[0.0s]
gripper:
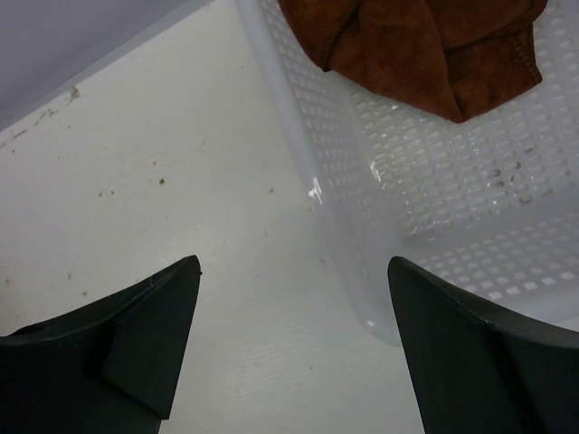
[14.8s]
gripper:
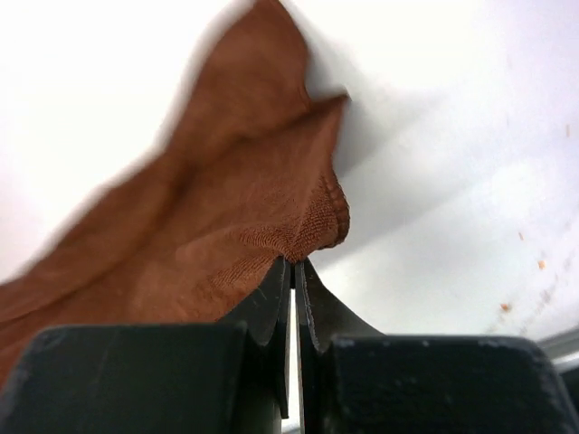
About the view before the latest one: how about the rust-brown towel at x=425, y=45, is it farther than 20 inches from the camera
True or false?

false

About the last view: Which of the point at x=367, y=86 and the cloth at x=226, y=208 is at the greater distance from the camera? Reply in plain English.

In terms of distance to the camera, between the point at x=367, y=86 and the cloth at x=226, y=208 the larger belongs to the cloth at x=226, y=208.

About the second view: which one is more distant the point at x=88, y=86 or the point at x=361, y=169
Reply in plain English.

Depth comparison of the point at x=88, y=86 and the point at x=361, y=169: the farther is the point at x=88, y=86.

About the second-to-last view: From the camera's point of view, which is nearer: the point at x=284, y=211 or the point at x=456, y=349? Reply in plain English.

Comparing the point at x=284, y=211 with the point at x=456, y=349, the nearer to the camera is the point at x=456, y=349.

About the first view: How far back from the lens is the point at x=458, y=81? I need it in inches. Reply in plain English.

The point at x=458, y=81 is at a depth of 10.3 inches.

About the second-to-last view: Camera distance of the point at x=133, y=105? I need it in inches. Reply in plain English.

The camera is separated from the point at x=133, y=105 by 14.0 inches.

